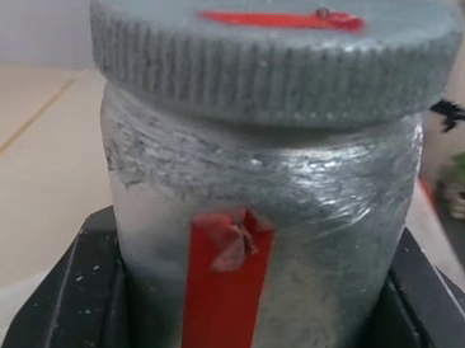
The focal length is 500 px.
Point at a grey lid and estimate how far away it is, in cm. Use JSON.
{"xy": [381, 81], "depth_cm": 5.3}
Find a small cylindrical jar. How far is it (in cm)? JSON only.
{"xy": [289, 126], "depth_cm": 5.4}
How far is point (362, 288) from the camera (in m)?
0.07
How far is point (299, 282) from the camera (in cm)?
6.1
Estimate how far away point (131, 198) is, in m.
0.06
